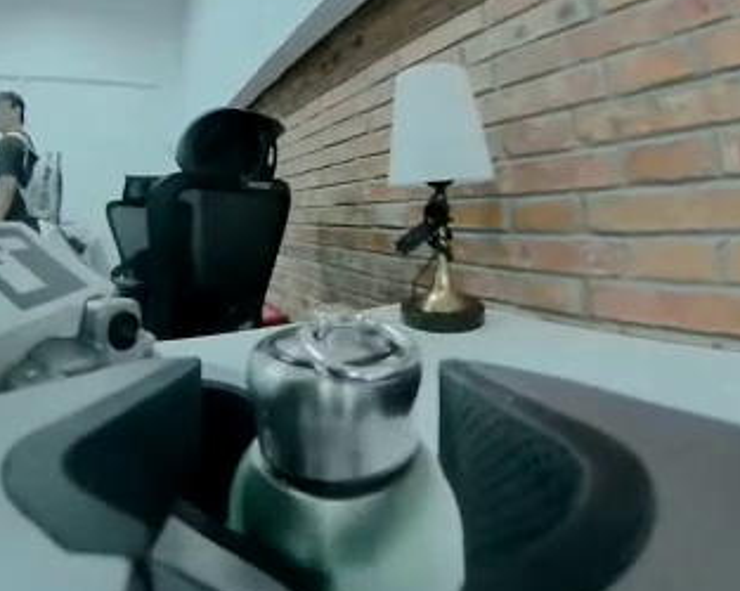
Input: Next: depth of pixel (x=22, y=74) minus depth of pixel (x=511, y=81). In metres, please.
Output: 1.32 meters
Input: Any lid in view?
Output: Yep
Input: the depth at pixel (x=62, y=140)? In metres, please.
Output: 2.21 meters
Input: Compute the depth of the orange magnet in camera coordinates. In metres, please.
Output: I can't answer that: there isn't an orange magnet in the photo.
